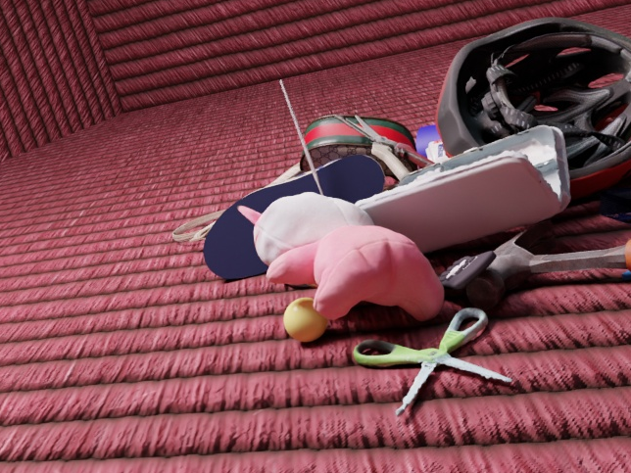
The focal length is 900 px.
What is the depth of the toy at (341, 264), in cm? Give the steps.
Endpoints: (246, 207), (427, 319)
True span ≈ 19.8 cm
Span in pixels = sqrt((427 - 246)^2 + (319 - 207)^2) = 213 px
Depth = focal length * true span / span in pixels = 900 * 19.8 / 213 = 83.7 cm
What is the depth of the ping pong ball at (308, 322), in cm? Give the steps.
Endpoints: (290, 303), (316, 339)
True span ≈ 4.1 cm
Span in pixels = sqrt((316 - 290)^2 + (339 - 303)^2) = 44 px
Depth = focal length * true span / span in pixels = 900 * 4.1 / 44 = 83.9 cm
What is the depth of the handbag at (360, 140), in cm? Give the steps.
Endpoints: (301, 138), (432, 162)
True span ≈ 17.8 cm
Span in pixels = sqrt((432 - 301)^2 + (162 - 138)^2) = 133 px
Depth = focal length * true span / span in pixels = 900 * 17.8 / 133 = 120.5 cm
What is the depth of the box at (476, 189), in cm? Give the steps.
Endpoints: (355, 205), (561, 132)
True span ≈ 21.4 cm
Span in pixels = sqrt((561 - 355)^2 + (205 - 132)^2) = 219 px
Depth = focal length * true span / span in pixels = 900 * 21.4 / 219 = 87.9 cm
